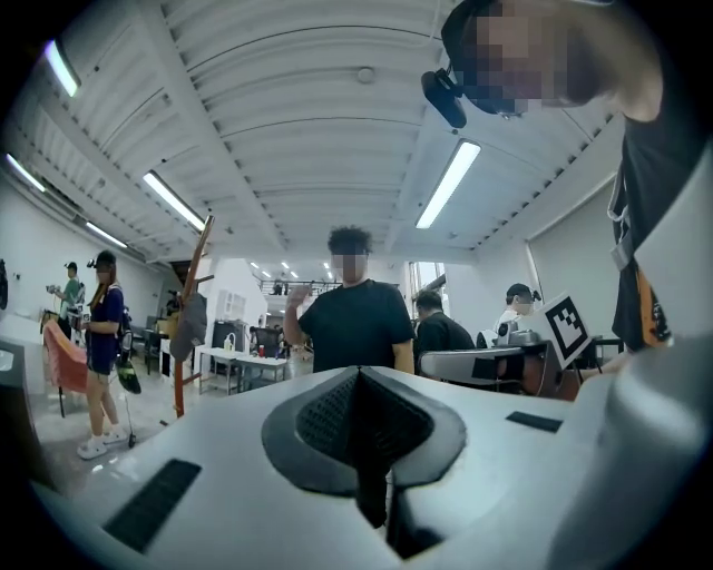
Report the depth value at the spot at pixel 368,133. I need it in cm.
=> About 122.6 cm
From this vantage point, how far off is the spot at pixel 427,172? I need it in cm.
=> About 163.9 cm
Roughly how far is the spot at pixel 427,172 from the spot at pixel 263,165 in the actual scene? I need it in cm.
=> About 184.7 cm
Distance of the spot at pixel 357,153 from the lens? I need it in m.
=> About 1.441 m
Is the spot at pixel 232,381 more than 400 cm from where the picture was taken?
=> No
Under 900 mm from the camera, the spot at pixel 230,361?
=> No
